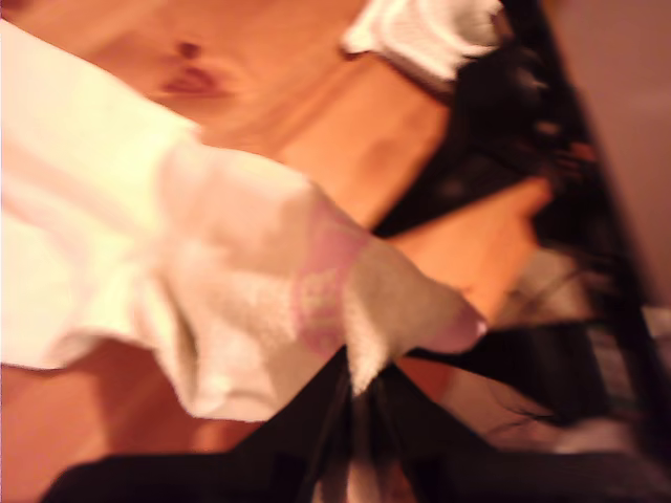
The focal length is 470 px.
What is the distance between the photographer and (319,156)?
0.380 metres

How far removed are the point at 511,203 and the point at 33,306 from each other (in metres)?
0.386

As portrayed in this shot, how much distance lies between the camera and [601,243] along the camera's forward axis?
12.9cm

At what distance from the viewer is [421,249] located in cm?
39.8

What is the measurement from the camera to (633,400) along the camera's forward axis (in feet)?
0.431

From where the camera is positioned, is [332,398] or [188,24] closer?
[332,398]

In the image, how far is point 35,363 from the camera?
279mm

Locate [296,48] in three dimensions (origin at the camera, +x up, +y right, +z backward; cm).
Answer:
(17.4, -4.2, -39.1)

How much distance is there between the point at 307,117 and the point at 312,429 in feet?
1.084

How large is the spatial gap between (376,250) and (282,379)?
52 mm

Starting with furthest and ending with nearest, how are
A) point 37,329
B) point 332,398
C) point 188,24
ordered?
point 188,24 → point 37,329 → point 332,398

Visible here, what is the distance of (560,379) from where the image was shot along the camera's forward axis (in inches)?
4.97

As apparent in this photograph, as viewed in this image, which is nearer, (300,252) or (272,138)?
(300,252)

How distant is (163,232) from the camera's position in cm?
31.3

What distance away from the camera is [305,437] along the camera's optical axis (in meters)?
0.084

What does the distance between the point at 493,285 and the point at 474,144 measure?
291mm

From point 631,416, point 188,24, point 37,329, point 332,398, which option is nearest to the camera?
point 332,398

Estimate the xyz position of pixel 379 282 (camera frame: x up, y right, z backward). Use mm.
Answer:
(-7, 10, -146)

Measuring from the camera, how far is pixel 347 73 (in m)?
0.405

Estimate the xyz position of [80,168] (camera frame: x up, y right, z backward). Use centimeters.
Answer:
(6.0, -17.2, -30.8)

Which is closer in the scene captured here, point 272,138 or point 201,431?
point 201,431

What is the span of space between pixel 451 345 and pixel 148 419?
22.9 centimetres
